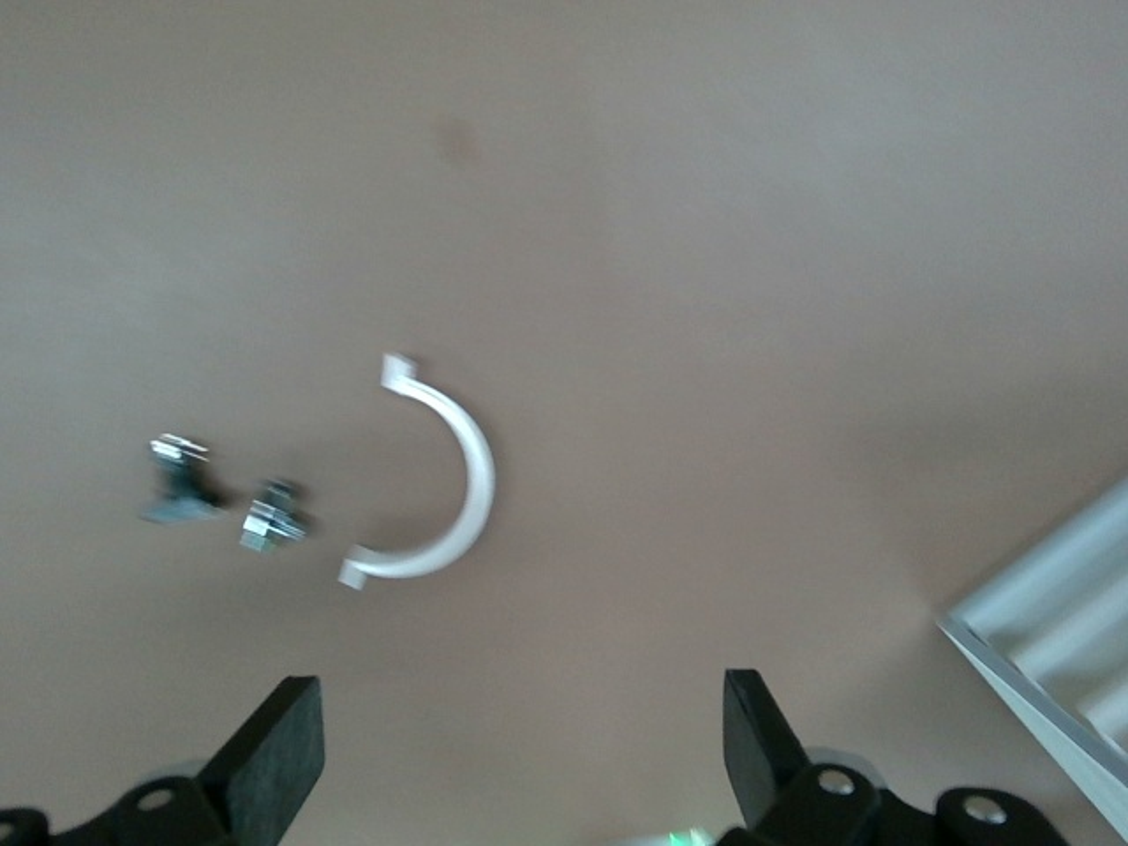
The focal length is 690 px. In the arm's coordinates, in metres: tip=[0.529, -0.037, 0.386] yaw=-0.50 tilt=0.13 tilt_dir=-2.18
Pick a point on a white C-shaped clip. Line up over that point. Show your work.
White C-shaped clip: at (365, 563)
Spot straight below the gripper: (563, 402)
Offset right in the image: about -0.165 m
Offset up in the image: about -0.128 m
Image right, in the arm's axes = (cos(yaw), sin(yaw)) = (cos(-0.50), sin(-0.50)) = (0.878, -0.479)
Image up, in the arm's axes = (-sin(yaw), cos(yaw)) = (0.479, 0.878)
Move = offset right * image right + offset up * image up = -0.165 * (0.878, -0.479) + (-0.128) * (0.479, 0.878) = (-0.206, -0.033) m
Goal = tip + move = (0.529, -0.037) + (-0.206, -0.033) = (0.323, -0.070) m
Distance to move = sqrt((-0.206)^2 + (-0.033)^2) = 0.209 m
Lined up already (within 0.02 m)? 0.209 >= 0.02, so no
